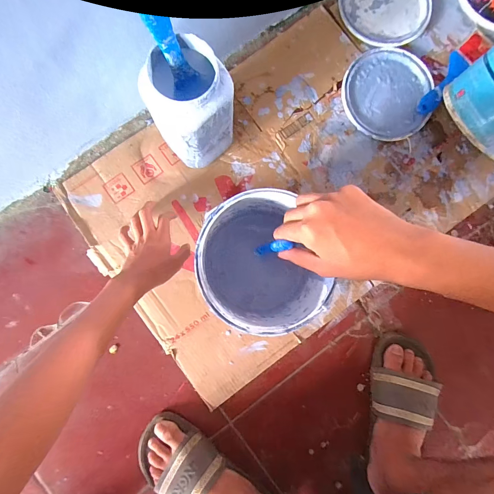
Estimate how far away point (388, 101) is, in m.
0.556
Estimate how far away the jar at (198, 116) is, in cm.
44.9
